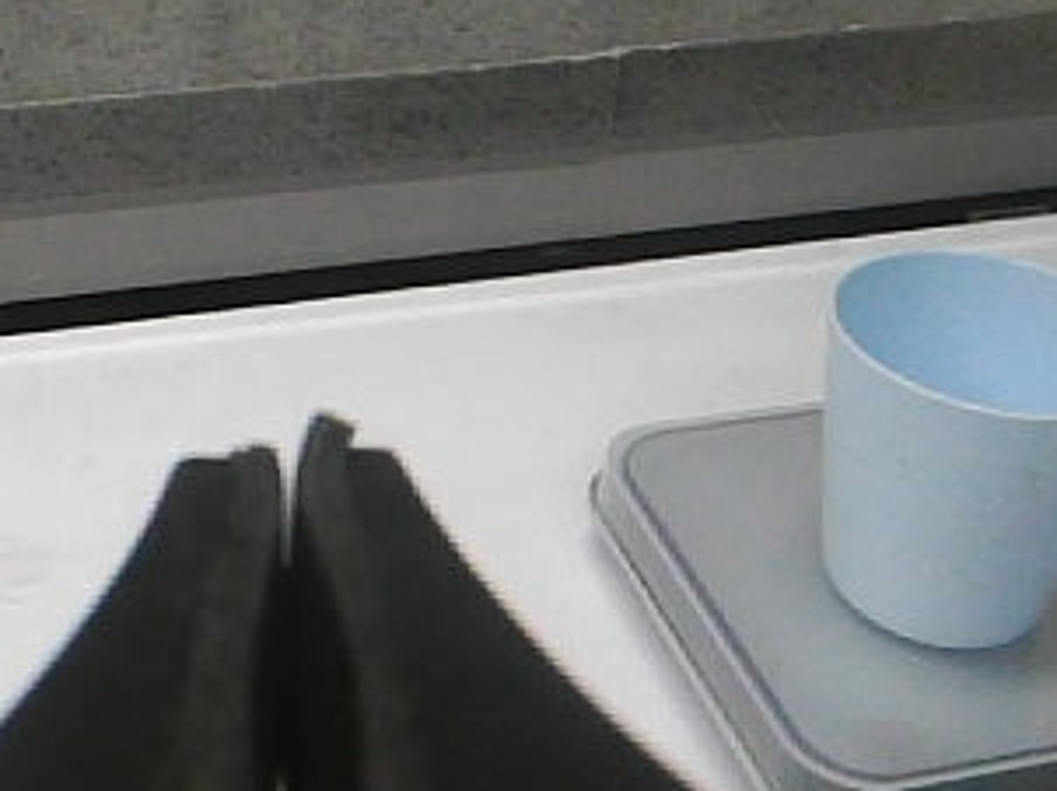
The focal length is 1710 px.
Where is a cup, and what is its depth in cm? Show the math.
Position in the image: (985, 376)
Endpoints: (894, 630), (1015, 265)
Apparent span = sqrt((1015 - 894)**2 + (630 - 265)**2) = 385 px
True span ~ 10.0 cm
Depth = focal length * true span / apparent span = 1710 * 10.0 / 385 = 44.4 cm
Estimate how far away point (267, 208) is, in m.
0.653
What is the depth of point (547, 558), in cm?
53.4
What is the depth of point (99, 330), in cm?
64.8
